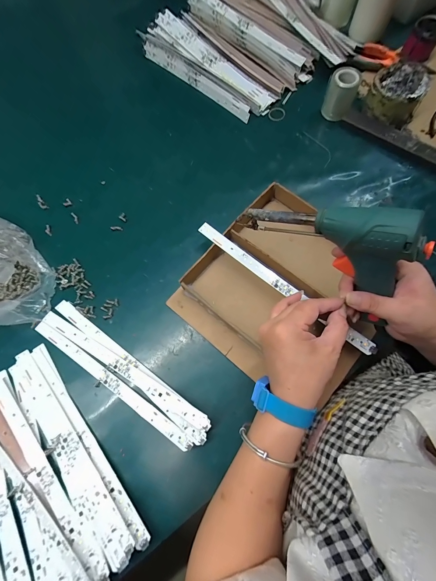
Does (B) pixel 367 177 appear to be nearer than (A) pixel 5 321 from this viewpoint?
No

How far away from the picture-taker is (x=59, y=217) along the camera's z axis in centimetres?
46.3

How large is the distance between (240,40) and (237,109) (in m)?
0.182

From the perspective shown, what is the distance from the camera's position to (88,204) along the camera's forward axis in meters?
0.471

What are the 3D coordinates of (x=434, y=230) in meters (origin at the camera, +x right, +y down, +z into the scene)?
(0.381, -0.106, 0.468)

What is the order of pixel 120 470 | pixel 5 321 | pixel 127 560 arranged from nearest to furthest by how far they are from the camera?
pixel 127 560 < pixel 120 470 < pixel 5 321

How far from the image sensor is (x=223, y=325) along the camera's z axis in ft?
1.276

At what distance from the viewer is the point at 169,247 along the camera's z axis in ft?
1.435

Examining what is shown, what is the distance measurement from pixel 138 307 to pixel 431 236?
1.694 ft

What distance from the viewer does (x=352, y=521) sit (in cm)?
17.1

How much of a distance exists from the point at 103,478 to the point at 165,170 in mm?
476

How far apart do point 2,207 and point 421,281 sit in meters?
0.635

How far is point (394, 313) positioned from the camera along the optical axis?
27.2 cm

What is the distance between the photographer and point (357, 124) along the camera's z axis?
0.484 m

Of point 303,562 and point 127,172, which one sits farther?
point 127,172

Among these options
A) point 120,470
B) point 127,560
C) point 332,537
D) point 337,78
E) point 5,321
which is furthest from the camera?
point 337,78

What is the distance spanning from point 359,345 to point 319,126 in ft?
1.356

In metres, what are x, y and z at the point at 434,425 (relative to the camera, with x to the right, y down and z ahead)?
(0.158, 0.098, 0.195)

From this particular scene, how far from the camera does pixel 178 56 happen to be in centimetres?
54.7

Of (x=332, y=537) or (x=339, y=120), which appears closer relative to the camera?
(x=332, y=537)

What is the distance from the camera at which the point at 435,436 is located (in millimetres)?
193

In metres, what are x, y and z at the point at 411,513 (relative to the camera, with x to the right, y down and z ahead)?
(0.106, 0.123, 0.146)

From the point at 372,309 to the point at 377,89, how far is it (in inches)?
16.29
